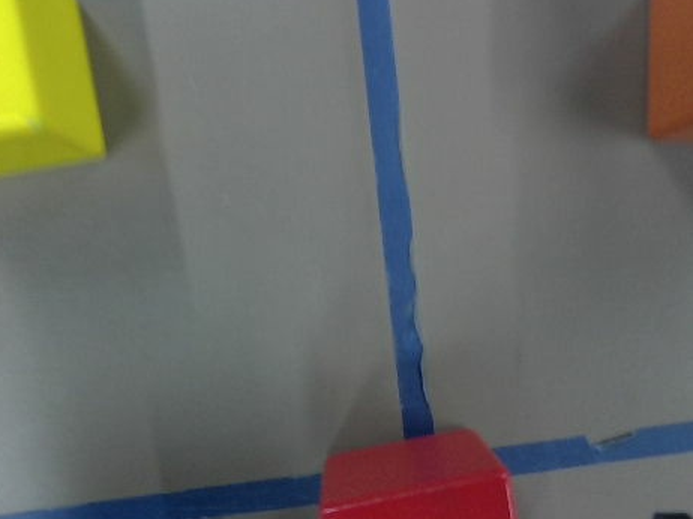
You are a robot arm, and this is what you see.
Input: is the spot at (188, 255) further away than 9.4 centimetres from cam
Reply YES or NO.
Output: YES.
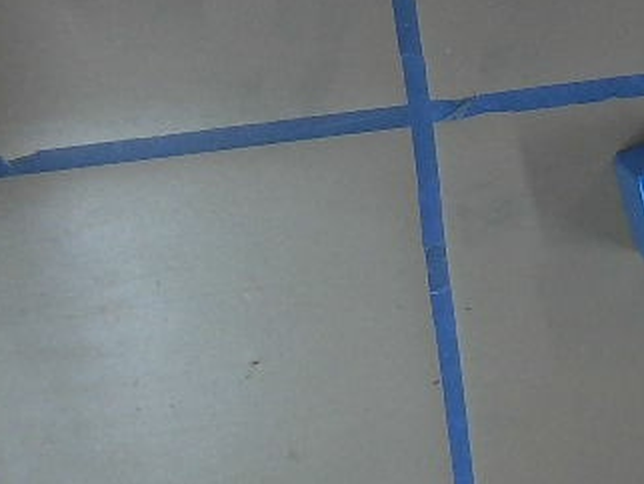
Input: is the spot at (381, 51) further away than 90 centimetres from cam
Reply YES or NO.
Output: NO.
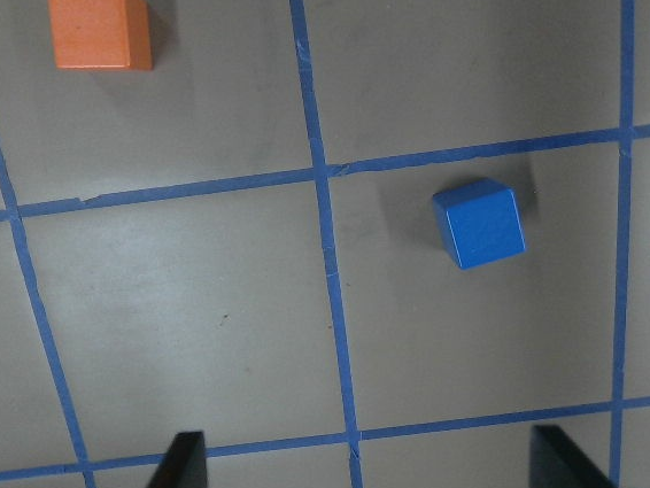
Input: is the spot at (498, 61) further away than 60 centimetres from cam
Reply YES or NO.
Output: NO.
